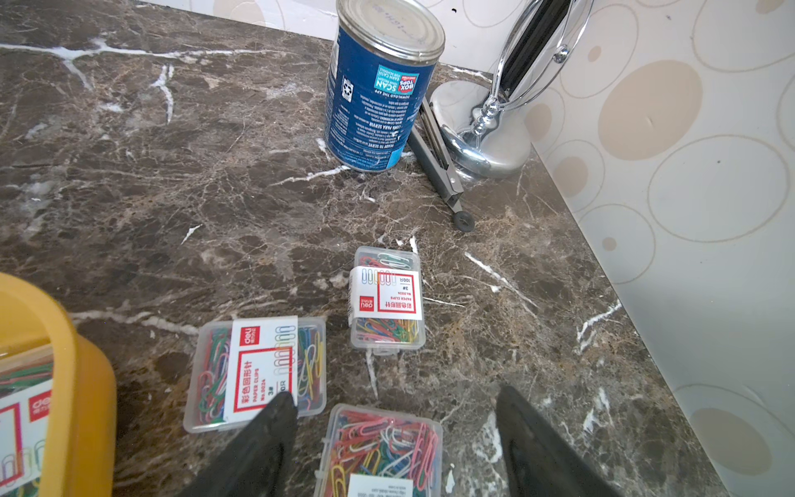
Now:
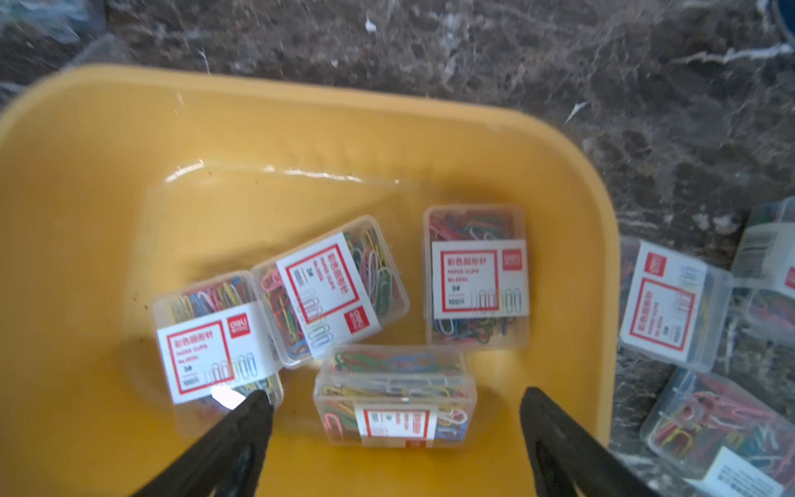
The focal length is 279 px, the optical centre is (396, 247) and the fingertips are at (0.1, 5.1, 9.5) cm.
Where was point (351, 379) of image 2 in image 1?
out of view
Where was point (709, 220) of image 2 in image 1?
[327, 281]
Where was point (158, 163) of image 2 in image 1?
out of view
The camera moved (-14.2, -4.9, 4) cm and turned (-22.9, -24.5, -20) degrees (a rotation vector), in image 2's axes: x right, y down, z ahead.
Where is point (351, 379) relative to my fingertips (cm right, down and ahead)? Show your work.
In image 1: out of view, so can't triangulate
Depth by eye ≈ 12.2 cm
Right of the camera ≈ -2.0 cm
Down from the camera ≈ 5.4 cm
Offset = (right, down, depth) − fingertips = (-2.0, 5.4, 12.2) − (0.1, 5.1, 9.5) = (-2.1, 0.3, 2.7) cm
Between the fingers? no
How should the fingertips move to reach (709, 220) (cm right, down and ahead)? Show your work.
In image 1: (327, 281)
Lens distortion: small
Corrected for the turn = (327, 281) rotated by (22.9, 24.5, 20) degrees = (460, 163)
Parallax in x = 460 − 709 = -249 px
Pixels from centre = 460 − 396 = 64 px
Depth = (focal length × move right − pixels from centre × move ahead) ÷ parallax = (279 × (-14.2) − 64 × 4) ÷ (-249) = (-3961.8 − 256) ÷ (-249) = -4217.8 ÷ (-249) = 16.9 cm
Right of the camera ≈ 19.1 cm
Down from the camera ≈ -1.5 cm
Offset = (right, down, depth) − fingertips = (19.1, -1.5, 16.9) − (0.1, 5.1, 9.5) = (19.0, -6.6, 7.4) cm
Between the fingers? no
